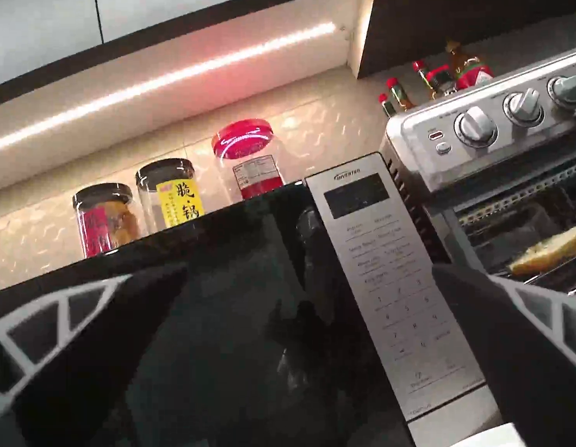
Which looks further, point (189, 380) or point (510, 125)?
point (510, 125)

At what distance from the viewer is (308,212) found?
379 mm

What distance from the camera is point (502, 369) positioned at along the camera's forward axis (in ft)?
0.262

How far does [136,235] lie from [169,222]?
0.213ft

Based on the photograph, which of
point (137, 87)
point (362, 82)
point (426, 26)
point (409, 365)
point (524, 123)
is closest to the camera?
point (409, 365)

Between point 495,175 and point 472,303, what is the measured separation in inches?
15.00

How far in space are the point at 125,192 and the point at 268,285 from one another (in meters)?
0.368

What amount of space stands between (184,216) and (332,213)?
28.9cm

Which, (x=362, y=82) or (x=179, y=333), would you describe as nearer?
(x=179, y=333)

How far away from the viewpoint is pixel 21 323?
7.2 cm

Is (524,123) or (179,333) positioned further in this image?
(524,123)

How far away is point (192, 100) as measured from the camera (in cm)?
76.7

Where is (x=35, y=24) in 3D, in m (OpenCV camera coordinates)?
(-0.390, -0.293, 0.507)

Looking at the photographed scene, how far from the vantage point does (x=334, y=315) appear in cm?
35.7

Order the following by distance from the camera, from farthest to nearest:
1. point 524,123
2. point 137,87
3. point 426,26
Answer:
point 426,26 → point 137,87 → point 524,123

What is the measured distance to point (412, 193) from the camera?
434 mm

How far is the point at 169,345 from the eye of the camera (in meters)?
0.357

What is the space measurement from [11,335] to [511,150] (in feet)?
1.531

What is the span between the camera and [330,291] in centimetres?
36.2

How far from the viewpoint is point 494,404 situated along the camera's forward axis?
1.094 feet

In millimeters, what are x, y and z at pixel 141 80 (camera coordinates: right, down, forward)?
(-265, -249, 643)

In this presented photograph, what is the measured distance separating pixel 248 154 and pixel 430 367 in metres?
0.518

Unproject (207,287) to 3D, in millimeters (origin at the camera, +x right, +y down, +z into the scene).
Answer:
(-76, 62, 367)
